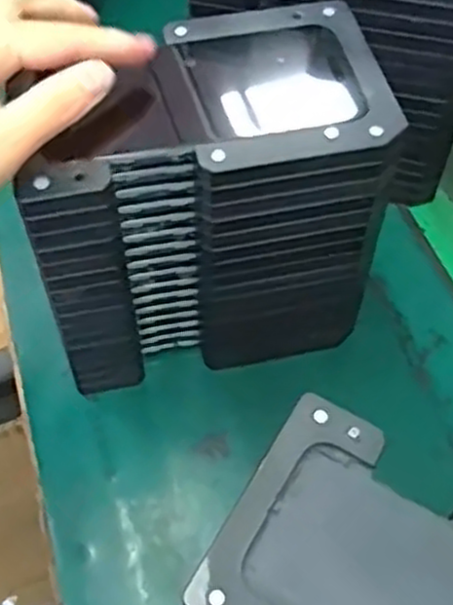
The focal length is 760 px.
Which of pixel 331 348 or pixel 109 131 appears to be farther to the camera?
pixel 331 348

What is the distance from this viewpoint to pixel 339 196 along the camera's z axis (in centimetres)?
38.4

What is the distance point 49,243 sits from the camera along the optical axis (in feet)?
1.188

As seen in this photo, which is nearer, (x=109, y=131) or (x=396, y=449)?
(x=109, y=131)

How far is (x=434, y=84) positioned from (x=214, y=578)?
332 mm

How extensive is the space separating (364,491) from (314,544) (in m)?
0.033

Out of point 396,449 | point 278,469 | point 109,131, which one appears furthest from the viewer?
point 396,449

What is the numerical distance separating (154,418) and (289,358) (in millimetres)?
97

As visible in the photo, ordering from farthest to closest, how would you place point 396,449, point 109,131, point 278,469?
point 396,449 → point 109,131 → point 278,469

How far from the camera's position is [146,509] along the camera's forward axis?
466 millimetres

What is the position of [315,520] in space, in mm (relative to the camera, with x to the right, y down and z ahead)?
(39, 95, 341)

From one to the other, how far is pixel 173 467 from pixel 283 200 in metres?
0.194

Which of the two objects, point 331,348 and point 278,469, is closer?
point 278,469

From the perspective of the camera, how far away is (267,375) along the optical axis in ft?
1.660

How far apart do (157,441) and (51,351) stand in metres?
0.093

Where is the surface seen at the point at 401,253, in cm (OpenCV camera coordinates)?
(12.7, -3.6, 55.6)

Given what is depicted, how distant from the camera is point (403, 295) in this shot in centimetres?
53.9

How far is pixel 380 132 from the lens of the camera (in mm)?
362

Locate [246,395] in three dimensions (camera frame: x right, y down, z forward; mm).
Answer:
(13, 60, 501)

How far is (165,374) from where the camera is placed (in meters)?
0.511

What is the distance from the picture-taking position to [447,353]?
1.696 ft

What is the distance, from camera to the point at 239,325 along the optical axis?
48.2 cm

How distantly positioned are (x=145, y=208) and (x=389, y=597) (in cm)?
21.4
